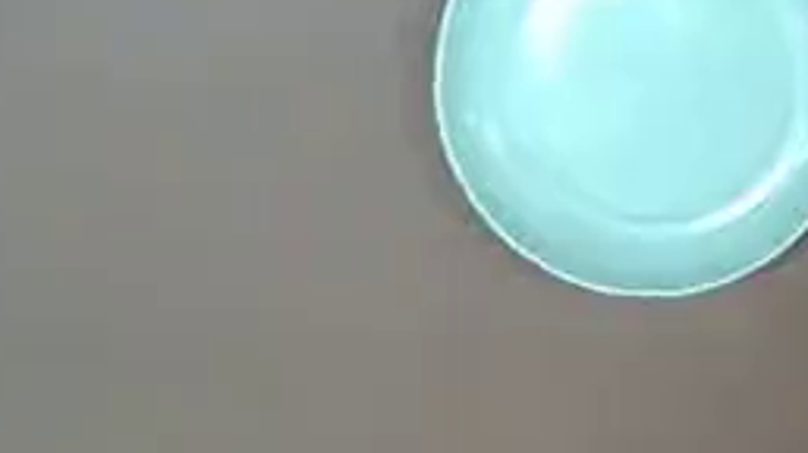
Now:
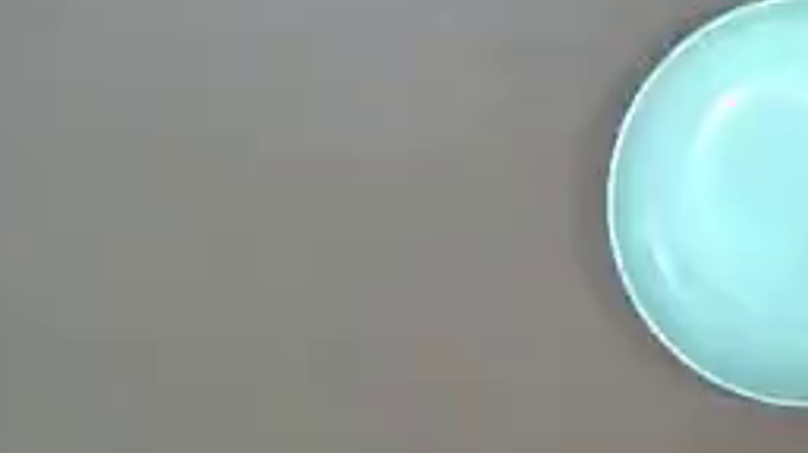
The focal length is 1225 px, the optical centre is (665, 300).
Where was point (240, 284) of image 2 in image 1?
[75, 209]
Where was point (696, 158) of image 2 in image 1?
[526, 48]
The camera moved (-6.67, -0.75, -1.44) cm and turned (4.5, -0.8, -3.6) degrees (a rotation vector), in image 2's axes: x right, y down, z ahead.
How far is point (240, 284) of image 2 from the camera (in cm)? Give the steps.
In image 1: (75, 209)
Lens distortion: small
Without the rotation = (75, 209) rotated by (-4.5, 0.8, 3.6) degrees = (102, 270)
Shift in x = 102 − 240 = -138 px
Pixels from centre = 102 − 665 = -563 px
Depth = (focal length × move right − pixels from centre × move ahead) ÷ shift = (1225 × (-6.67) − (-563) × (-1.44)) ÷ (-138) = (-8170.75 − 810.72) ÷ (-138) = -8981.47 ÷ (-138) = 65.1 cm
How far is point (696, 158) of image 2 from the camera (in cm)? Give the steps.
In image 1: (526, 48)
Lens distortion: small
Without the rotation = (526, 48) rotated by (-4.5, 0.8, 3.6) degrees = (558, 140)
Shift in x = 558 − 696 = -138 px
Pixels from centre = 558 − 665 = -107 px
Depth = (focal length × move right − pixels from centre × move ahead) ÷ shift = (1225 × (-6.67) − (-107) × (-1.44)) ÷ (-138) = (-8170.75 − 154.08) ÷ (-138) = -8324.83 ÷ (-138) = 60.3 cm
